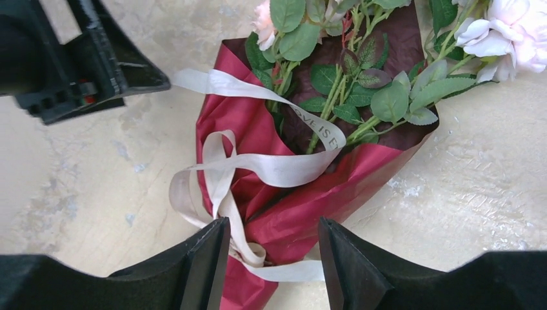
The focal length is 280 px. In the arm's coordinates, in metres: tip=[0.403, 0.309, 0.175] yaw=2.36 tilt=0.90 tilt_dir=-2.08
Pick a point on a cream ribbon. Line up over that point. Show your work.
Cream ribbon: at (284, 171)
Going straight down, the gripper lands at: (306, 215)
Offset right in the image ≈ -0.015 m
Offset up in the image ≈ 0.035 m
Image right, in the arm's axes = (cos(yaw), sin(yaw)) = (cos(2.36), sin(2.36)) = (-0.710, 0.704)
Image up, in the arm's axes = (-sin(yaw), cos(yaw)) = (-0.704, -0.710)
Move = offset right × image right + offset up × image up = -0.015 × (-0.710, 0.704) + 0.035 × (-0.704, -0.710) = (-0.014, -0.035) m
Goal = tip + move = (0.403, 0.309) + (-0.014, -0.035) = (0.389, 0.274) m
Length of the move = √((-0.014)² + (-0.035)²) = 0.038 m
Lined up to begin with (within 0.02 m)? 0.038 ≥ 0.02, so no
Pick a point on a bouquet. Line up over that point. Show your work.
Bouquet: at (325, 87)
Going straight down, the gripper lands at: (306, 215)
Offset right in the image ≈ 0.009 m
Offset up in the image ≈ 0.126 m
Image right, in the arm's axes = (cos(yaw), sin(yaw)) = (cos(2.36), sin(2.36)) = (-0.710, 0.704)
Image up, in the arm's axes = (-sin(yaw), cos(yaw)) = (-0.704, -0.710)
Move = offset right × image right + offset up × image up = 0.009 × (-0.710, 0.704) + 0.126 × (-0.704, -0.710) = (-0.095, -0.083) m
Goal = tip + move = (0.403, 0.309) + (-0.095, -0.083) = (0.308, 0.226) m
Length of the move = √((-0.095)² + (-0.083)²) = 0.126 m
Lined up to begin with (within 0.02 m)? 0.126 ≥ 0.02, so no
